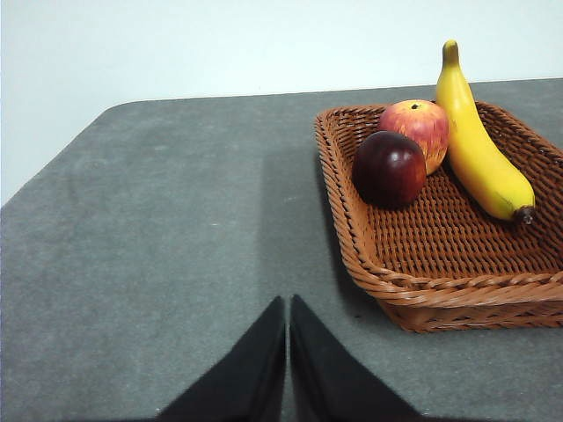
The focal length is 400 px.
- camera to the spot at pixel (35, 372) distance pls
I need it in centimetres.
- Around 25 cm.
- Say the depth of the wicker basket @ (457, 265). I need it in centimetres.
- Around 29 cm.
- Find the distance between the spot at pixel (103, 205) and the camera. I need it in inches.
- Around 16 in.
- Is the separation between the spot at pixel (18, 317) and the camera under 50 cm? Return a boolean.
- True
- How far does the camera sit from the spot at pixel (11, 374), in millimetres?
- Around 244 mm.
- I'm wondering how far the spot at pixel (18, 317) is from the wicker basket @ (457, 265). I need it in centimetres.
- Around 32 cm.
